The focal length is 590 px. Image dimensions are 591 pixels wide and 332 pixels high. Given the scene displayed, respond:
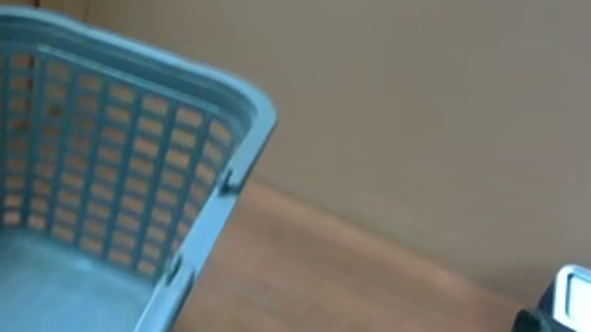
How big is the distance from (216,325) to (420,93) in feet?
1.315

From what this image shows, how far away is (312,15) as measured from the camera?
2.643ft

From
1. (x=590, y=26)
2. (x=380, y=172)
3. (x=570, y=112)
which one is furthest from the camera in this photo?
(x=380, y=172)

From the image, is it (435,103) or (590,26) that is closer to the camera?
(590,26)

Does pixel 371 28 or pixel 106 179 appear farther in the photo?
pixel 371 28

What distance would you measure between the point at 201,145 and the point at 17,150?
0.664 feet

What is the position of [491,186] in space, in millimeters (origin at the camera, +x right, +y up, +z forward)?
(258, -26, 838)

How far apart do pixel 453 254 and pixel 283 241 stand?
0.253 metres

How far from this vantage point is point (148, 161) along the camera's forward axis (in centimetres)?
56.8

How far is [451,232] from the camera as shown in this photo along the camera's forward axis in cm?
88.4

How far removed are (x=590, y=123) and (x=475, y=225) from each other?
0.656 feet

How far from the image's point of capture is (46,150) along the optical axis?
0.586 metres

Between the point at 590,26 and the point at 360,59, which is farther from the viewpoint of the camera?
the point at 360,59

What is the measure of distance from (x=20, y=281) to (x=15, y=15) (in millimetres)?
268

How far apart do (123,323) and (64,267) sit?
96mm

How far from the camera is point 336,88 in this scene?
2.764 feet

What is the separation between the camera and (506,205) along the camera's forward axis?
843 millimetres

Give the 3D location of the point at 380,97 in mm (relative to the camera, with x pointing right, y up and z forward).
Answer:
(112, 94, 829)

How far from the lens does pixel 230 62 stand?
87.4cm

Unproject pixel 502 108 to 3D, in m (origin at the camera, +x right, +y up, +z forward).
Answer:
(0.258, 0.074, 0.789)

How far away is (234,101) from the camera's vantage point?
1.710 ft

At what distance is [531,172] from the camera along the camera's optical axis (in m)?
0.813

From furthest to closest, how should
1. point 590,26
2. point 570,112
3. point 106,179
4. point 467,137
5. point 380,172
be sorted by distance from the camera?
point 380,172 > point 467,137 > point 570,112 > point 590,26 > point 106,179
